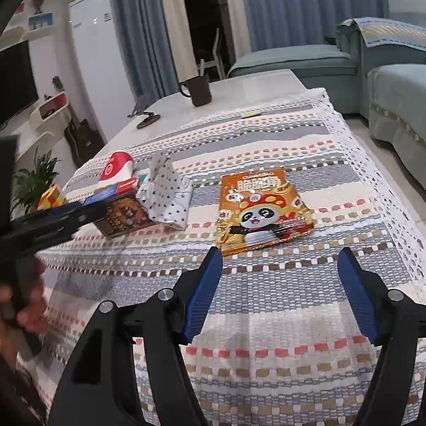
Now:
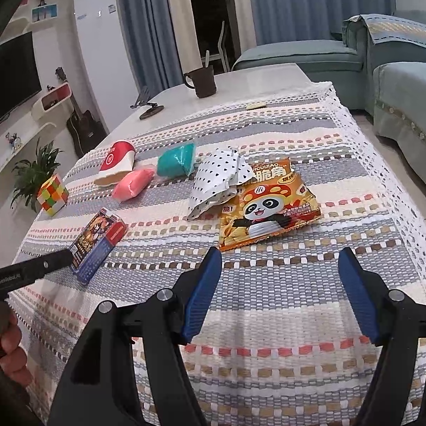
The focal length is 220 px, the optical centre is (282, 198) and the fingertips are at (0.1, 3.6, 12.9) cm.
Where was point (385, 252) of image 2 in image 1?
[377, 255]
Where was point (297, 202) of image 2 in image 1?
[292, 214]
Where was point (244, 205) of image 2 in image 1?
[240, 212]
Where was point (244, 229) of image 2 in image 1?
[241, 236]
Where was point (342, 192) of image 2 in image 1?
[335, 198]
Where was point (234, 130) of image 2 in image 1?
[229, 139]
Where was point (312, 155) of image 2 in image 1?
[305, 162]
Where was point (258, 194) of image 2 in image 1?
[253, 202]
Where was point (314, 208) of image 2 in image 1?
[308, 222]
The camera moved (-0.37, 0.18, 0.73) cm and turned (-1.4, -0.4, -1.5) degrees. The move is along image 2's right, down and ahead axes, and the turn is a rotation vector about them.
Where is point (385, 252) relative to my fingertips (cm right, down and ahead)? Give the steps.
Match in image 1: (377, 255)
Lens distortion: too large to triangulate
Depth ≈ 15.2 cm
Right of the camera ≈ 8.0 cm
Down from the camera ≈ 4.1 cm
Offset = (right, down, depth) - fingertips = (8.0, 4.1, 15.2) - (0.1, 3.6, 12.9) = (7.9, 0.5, 2.3) cm
If I closed now, would that point be between the fingertips? no
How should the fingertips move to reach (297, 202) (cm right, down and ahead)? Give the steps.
Match in image 1: (292, 214)
Lens distortion: small
Without the rotation = (292, 214) rotated by (1.4, 0.4, 1.5) degrees = (293, 209)
Parallax in y = 209 - 202 = 7 px, too small to triangulate
Depth ≈ 18.9 cm
Right of the camera = (x - centre x) × depth / focal length = (297 - 282) × 18.9 / 220 = 1.3 cm
Down from the camera = (y - centre y) × depth / focal length = (202 - 198) × 18.9 / 220 = 0.3 cm
Offset = (right, down, depth) - fingertips = (1.3, 0.3, 18.9) - (0.1, 3.6, 12.9) = (1.2, -3.3, 6.0) cm
If I closed now, would that point be between the fingertips? no
